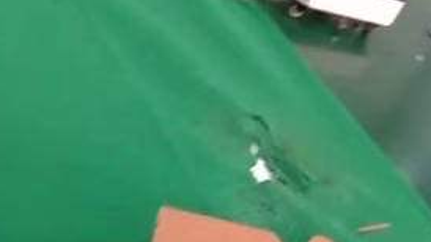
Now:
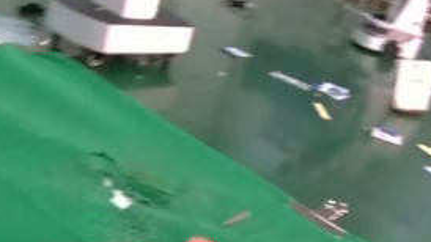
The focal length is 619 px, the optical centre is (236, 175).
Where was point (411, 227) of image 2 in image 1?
out of view
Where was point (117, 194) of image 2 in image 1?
[258, 164]
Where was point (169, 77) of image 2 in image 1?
[364, 47]
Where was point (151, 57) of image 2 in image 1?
[353, 22]
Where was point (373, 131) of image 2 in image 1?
out of view
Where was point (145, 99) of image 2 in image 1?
[333, 63]
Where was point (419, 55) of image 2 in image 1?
out of view
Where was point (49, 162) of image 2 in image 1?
[204, 111]
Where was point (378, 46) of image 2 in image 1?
out of view
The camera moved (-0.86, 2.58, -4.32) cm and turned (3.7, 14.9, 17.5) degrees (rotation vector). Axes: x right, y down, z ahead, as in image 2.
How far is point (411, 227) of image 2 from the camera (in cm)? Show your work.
Same point in image 1: out of view, so can't triangulate
Estimated depth ~ 262.1 cm
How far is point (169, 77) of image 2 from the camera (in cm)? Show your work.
Same point in image 1: (364, 47)
Lens distortion: small
With the camera's turn undone = (364, 47) rotated by (-3.7, -14.9, -17.5) degrees = (166, 82)
Parallax in y = 82 - 77 = 5 px, too small to triangulate
Estimated depth ~ 344.7 cm
